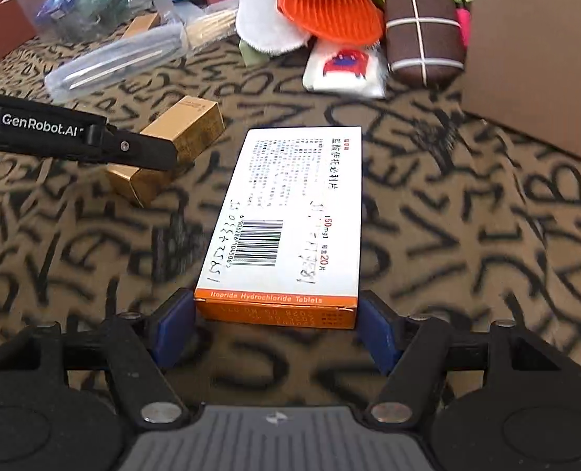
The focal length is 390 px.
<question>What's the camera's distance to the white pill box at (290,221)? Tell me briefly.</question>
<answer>The range from the camera to the white pill box at (290,221) is 157 millimetres.</answer>
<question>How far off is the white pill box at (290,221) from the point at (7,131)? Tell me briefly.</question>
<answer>Straight-line distance, the point at (7,131) to the white pill box at (290,221): 116 millimetres.</answer>
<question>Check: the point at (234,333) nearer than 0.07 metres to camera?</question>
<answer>no</answer>
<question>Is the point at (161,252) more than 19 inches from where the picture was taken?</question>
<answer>no</answer>
